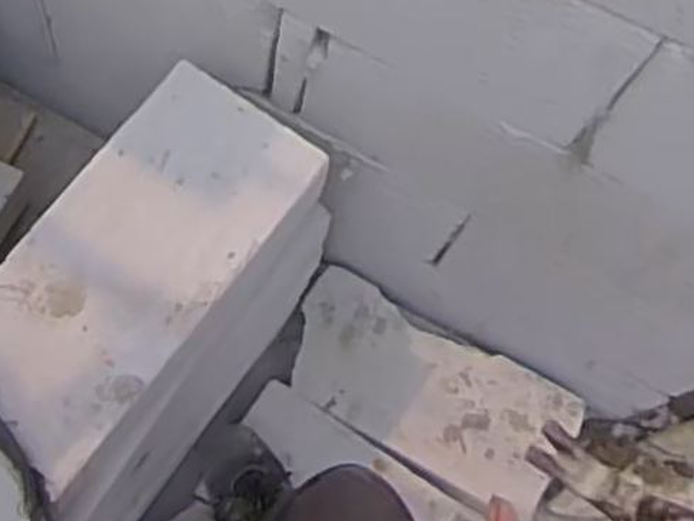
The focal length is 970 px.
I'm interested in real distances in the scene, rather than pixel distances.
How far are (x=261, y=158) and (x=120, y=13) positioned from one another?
1.021ft

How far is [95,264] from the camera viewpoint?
98.9 cm

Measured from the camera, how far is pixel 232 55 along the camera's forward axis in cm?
115.8

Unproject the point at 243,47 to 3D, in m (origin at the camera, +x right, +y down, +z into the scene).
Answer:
(-0.122, -0.249, 1.137)

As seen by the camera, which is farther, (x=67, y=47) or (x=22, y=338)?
(x=67, y=47)

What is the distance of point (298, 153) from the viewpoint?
105.0 centimetres

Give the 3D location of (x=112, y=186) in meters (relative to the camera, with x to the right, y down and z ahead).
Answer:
(-0.252, -0.079, 1.020)

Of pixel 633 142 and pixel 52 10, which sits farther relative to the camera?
pixel 52 10

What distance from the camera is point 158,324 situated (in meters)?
0.98

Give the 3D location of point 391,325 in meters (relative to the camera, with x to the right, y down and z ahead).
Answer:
(0.063, 0.101, 1.535)

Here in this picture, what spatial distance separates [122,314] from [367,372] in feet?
1.95

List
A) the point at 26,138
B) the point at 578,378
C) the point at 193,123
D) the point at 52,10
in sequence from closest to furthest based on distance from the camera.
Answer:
the point at 193,123
the point at 52,10
the point at 578,378
the point at 26,138

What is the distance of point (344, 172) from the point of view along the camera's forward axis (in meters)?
1.25

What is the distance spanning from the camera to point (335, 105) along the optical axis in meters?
1.20

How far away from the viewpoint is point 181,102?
1.08 metres

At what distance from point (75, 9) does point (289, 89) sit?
0.33m

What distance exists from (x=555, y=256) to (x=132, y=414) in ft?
1.80

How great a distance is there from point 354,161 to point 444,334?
0.42m

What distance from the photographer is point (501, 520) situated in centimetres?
50.4

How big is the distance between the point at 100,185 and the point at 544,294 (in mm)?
615

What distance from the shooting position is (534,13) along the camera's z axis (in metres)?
0.84

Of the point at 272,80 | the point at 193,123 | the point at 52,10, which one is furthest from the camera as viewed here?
the point at 52,10

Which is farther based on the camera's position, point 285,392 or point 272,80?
point 285,392
